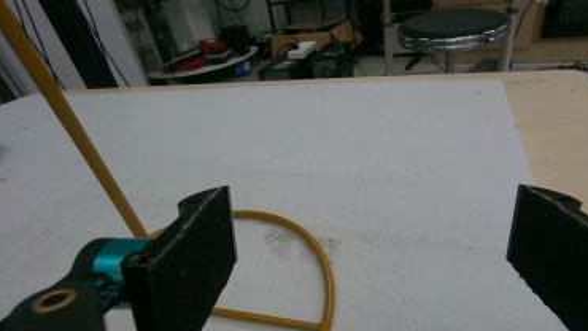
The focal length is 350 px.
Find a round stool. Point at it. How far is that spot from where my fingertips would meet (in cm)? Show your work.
Where the fingertips would meet: at (362, 210), depth ≈ 11.2 cm
Round stool: at (453, 31), depth ≈ 93.0 cm
Ahead = object depth - fingertip depth = 93.0 - 11.2 = 81.8 cm
Right of the fingertips ≈ 31.3 cm
Down from the fingertips ≈ -43.8 cm
Total distance = √(ahead² + right² + down²) = √(81.8² + 31.3² + (-43.8)²) = 97.9 cm
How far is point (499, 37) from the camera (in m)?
0.95
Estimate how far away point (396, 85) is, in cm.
42.4
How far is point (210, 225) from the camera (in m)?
0.09
